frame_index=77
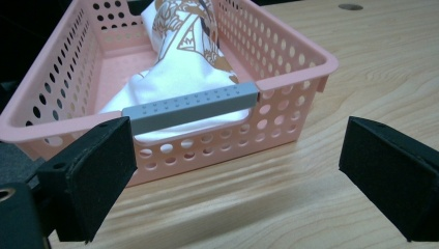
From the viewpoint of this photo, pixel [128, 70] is 322 millimetres away.
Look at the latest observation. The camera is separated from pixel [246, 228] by 156 millimetres.
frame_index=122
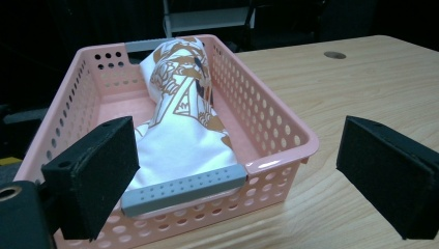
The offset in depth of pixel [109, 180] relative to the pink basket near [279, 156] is -83 millimetres.
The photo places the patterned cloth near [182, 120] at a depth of 218 millimetres.
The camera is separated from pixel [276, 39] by 1224 millimetres.
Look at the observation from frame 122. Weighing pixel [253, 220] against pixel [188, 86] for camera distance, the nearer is pixel [253, 220].
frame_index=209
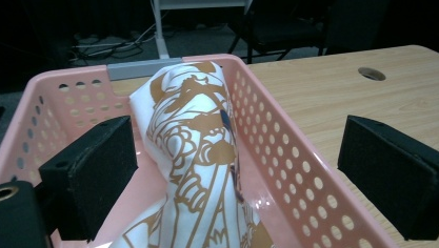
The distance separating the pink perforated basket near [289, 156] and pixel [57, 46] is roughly 1600 millimetres.
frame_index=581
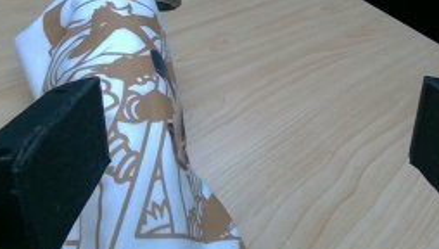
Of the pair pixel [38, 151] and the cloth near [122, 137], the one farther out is the cloth near [122, 137].
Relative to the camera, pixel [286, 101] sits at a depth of 333 millimetres.
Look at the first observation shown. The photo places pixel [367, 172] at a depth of 80 millimetres.
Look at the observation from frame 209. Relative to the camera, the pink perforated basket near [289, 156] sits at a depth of 193 millimetres.
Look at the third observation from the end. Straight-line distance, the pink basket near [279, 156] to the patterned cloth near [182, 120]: 103 millimetres.
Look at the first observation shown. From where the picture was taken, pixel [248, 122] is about 168 millimetres away.
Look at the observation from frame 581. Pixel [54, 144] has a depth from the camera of 76 millimetres.
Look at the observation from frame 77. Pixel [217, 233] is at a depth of 155 millimetres.
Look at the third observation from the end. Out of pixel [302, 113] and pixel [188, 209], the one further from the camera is pixel [302, 113].
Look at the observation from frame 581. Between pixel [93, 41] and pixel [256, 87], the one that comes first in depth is pixel [93, 41].
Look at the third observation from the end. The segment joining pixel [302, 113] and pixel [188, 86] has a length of 188 millimetres.
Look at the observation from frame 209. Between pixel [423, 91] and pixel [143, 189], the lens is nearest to pixel [143, 189].
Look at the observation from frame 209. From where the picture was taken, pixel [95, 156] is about 70 millimetres away.
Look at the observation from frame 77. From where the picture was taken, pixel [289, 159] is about 197 millimetres away.
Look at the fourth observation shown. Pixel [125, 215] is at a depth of 162 millimetres.
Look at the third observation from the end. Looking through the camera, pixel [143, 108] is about 352 millimetres away.
